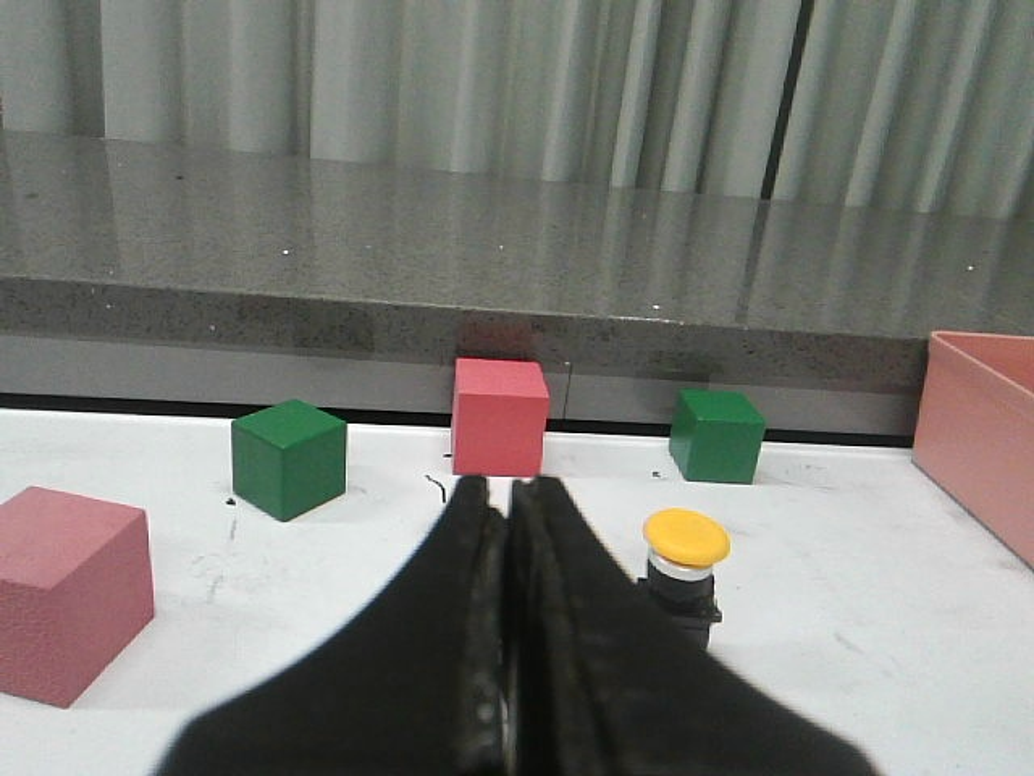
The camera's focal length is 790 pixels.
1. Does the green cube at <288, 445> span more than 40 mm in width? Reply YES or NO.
YES
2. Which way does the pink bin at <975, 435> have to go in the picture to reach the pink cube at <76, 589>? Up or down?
down
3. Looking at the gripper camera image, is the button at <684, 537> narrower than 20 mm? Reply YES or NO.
NO
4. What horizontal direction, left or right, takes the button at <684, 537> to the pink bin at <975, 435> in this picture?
right
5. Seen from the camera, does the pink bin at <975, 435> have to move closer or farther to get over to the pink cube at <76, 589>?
closer
